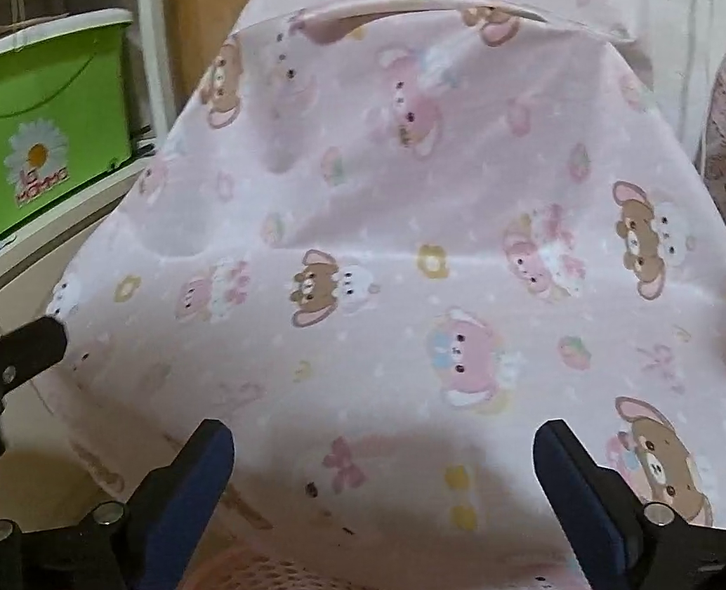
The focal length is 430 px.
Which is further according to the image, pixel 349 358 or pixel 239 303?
pixel 239 303

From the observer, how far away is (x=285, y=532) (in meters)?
0.225

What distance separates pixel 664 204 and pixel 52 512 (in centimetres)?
88.5

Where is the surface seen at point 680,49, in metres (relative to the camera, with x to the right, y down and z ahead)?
(0.339, -0.271, 0.316)

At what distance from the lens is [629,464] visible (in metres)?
0.170

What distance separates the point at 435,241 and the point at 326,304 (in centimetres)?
10.3

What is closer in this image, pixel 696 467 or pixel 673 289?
pixel 696 467

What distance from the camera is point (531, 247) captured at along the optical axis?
0.322 meters

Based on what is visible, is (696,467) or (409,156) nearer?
(696,467)

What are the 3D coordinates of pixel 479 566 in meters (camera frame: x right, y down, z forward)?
(0.048, 0.116, 0.153)

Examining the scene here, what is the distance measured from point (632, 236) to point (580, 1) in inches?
9.91

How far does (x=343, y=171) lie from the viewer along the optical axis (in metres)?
0.327

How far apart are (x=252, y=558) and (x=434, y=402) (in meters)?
0.275

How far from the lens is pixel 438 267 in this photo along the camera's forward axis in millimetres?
334

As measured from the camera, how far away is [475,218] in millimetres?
322

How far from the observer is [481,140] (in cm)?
29.0

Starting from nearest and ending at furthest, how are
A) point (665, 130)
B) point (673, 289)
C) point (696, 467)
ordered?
point (696, 467), point (665, 130), point (673, 289)

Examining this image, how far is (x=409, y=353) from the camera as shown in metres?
0.255

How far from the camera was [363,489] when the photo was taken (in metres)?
0.180

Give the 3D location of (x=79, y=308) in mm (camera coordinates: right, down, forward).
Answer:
(-248, 10, 319)

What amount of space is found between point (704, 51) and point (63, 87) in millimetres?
821

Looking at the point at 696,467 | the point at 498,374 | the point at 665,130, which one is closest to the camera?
the point at 696,467

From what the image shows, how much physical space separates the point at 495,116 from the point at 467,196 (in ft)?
0.213
